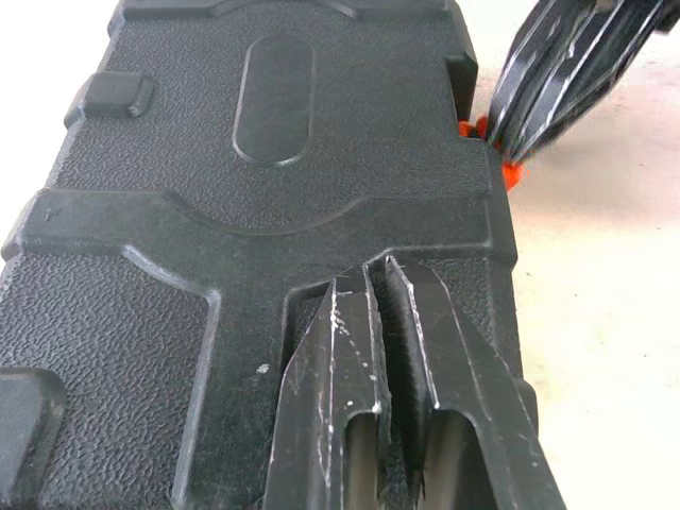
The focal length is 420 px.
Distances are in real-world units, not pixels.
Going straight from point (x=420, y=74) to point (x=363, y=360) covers 103 mm.
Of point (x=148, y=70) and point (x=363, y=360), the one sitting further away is point (x=148, y=70).
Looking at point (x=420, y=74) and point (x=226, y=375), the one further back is point (x=420, y=74).
